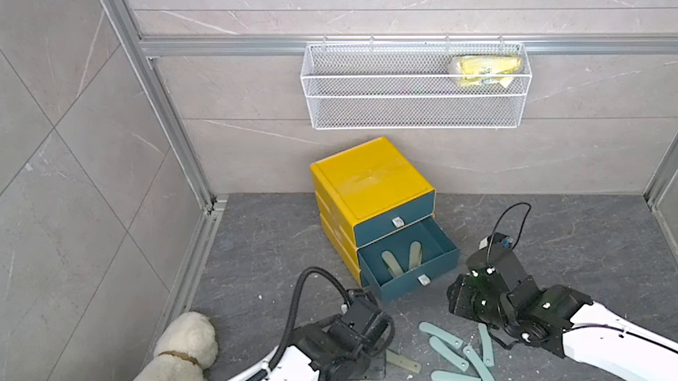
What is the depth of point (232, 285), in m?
1.062
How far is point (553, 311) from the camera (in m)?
0.584
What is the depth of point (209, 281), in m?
1.071
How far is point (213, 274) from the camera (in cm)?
107.9
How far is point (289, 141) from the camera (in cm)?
113.7
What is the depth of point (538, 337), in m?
0.577
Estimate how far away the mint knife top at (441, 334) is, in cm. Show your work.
Endpoints: (419, 324), (463, 345)
Physical size ≈ 10.0 cm
Size in the image = √((463 - 419)² + (345 - 324)²) = 49 px
Focal length ≈ 470 px
Depth = focal length · physical size / size in the image = 470 · 10.0 / 49 = 95.9 cm
